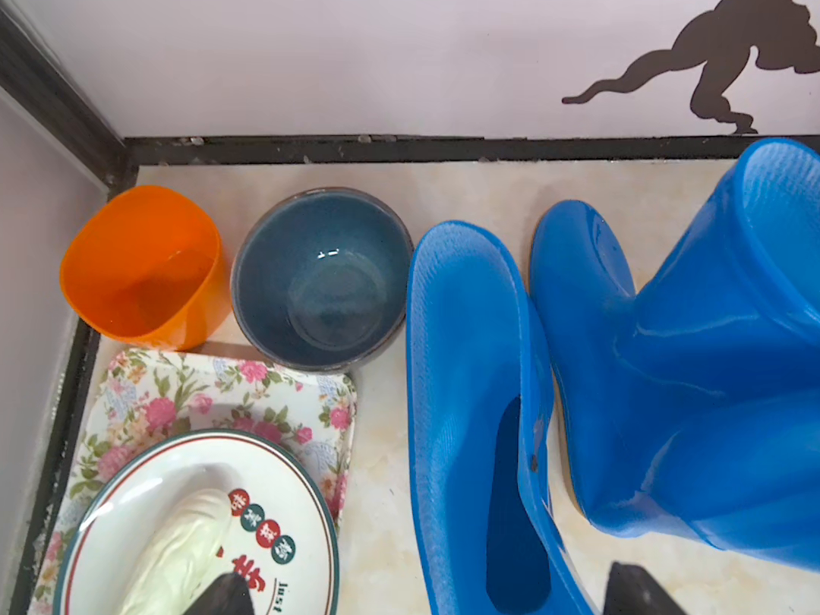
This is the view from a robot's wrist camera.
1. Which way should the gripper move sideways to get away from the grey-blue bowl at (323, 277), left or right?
Right
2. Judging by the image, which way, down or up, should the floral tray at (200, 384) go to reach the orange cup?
Up
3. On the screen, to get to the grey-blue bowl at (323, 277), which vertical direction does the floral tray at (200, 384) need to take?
Up
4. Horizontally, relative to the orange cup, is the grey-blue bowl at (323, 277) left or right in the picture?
Right
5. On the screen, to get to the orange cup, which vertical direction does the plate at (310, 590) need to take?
Up
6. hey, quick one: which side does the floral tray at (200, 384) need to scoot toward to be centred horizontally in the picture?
Right
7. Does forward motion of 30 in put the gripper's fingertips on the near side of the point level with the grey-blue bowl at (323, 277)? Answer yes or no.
No
